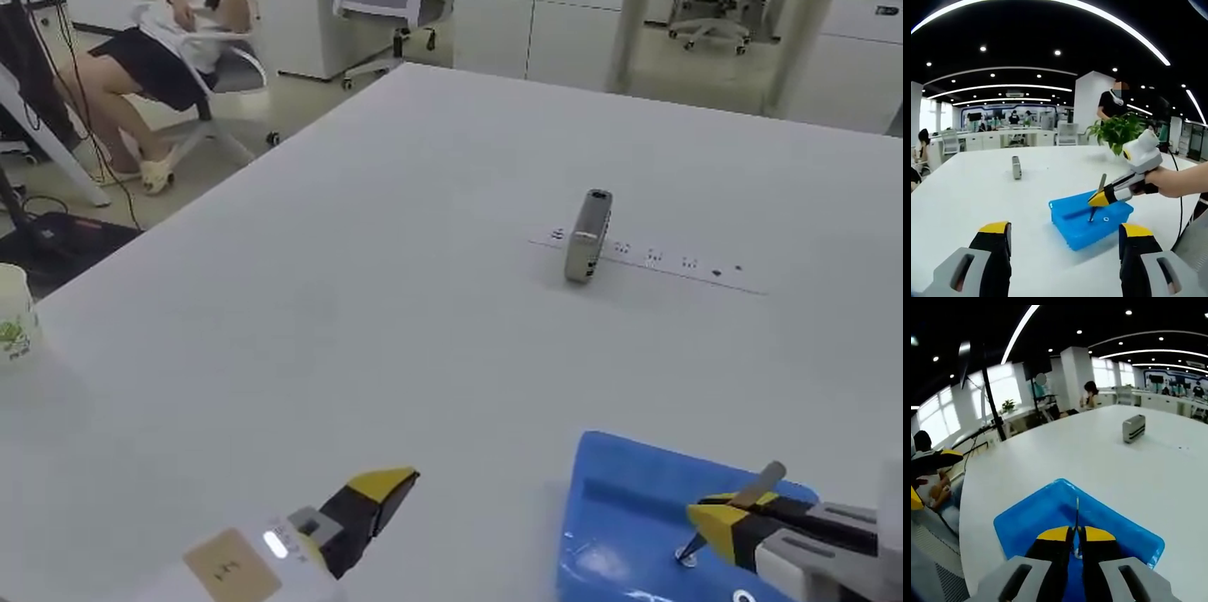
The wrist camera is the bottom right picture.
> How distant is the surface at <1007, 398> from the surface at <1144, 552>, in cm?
About 438.0 centimetres
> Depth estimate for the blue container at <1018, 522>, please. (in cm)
About 16.2 centimetres
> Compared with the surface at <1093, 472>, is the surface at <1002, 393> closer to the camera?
No
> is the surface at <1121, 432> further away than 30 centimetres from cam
Yes
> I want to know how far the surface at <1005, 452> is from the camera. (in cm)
About 50.0 centimetres
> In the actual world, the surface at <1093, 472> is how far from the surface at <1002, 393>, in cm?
About 421.1 centimetres
